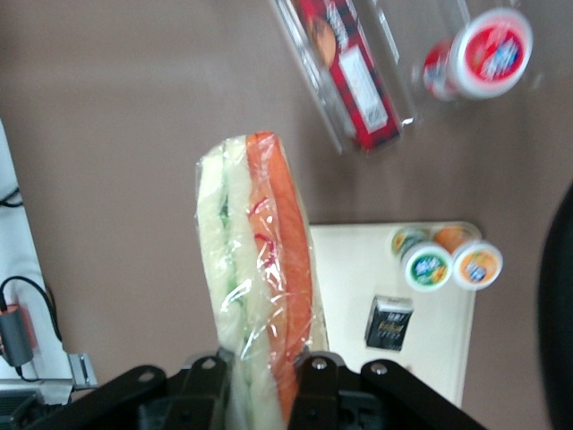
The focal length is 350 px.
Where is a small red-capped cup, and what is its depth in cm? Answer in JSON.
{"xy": [480, 55], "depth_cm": 25.8}
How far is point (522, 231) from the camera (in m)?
0.470
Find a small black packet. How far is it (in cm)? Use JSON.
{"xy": [389, 323], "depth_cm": 48.7}
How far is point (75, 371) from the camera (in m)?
0.572
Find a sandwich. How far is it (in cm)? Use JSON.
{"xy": [257, 268], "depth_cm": 14.1}
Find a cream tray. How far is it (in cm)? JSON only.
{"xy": [348, 296], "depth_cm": 50.8}
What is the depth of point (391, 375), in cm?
10.1
